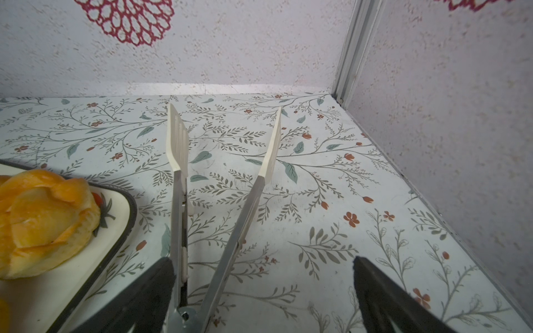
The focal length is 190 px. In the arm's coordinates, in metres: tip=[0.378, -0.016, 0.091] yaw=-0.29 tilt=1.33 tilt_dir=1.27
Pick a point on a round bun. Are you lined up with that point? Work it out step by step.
Round bun: at (43, 222)
Where the gripper would land if lowered straight down: (260, 312)
Offset right in the image ≈ -0.167 m
Offset up in the image ≈ 0.043 m
Image right, in the arm's axes = (cos(yaw), sin(yaw)) = (cos(-0.29), sin(-0.29)) = (0.958, -0.286)
Image up, in the arm's axes = (-sin(yaw), cos(yaw)) = (0.286, 0.958)
Move = offset right × image right + offset up × image up = -0.167 × (0.958, -0.286) + 0.043 × (0.286, 0.958) = (-0.148, 0.089) m
New position = tip + move = (0.378, -0.016) + (-0.148, 0.089) = (0.230, 0.073) m
Distance to move = √((-0.148)² + 0.089²) = 0.173 m
Lined up (within 0.02 m)? 0.173 ≥ 0.02, so no
